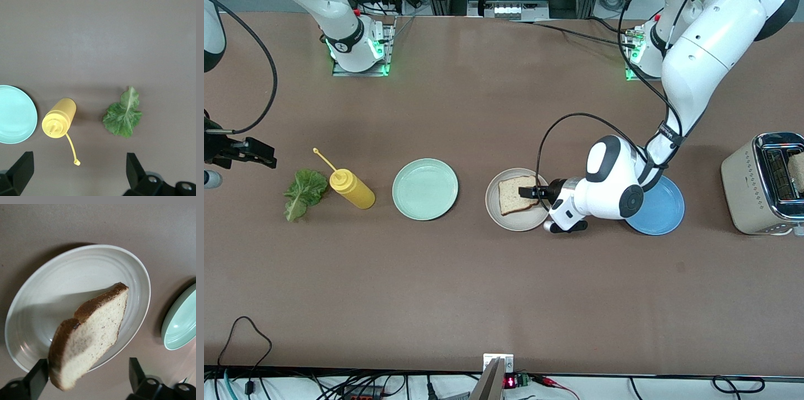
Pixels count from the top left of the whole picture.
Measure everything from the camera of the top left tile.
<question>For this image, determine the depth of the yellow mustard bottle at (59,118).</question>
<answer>It's about 357 mm away.</answer>
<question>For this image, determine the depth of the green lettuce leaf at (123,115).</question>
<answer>It's about 511 mm away.</answer>
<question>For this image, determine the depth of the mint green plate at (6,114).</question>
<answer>It's about 516 mm away.</answer>
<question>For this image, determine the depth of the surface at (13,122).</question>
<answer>It's about 523 mm away.</answer>
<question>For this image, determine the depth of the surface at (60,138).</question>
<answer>It's about 545 mm away.</answer>
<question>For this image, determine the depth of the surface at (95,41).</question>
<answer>It's about 479 mm away.</answer>
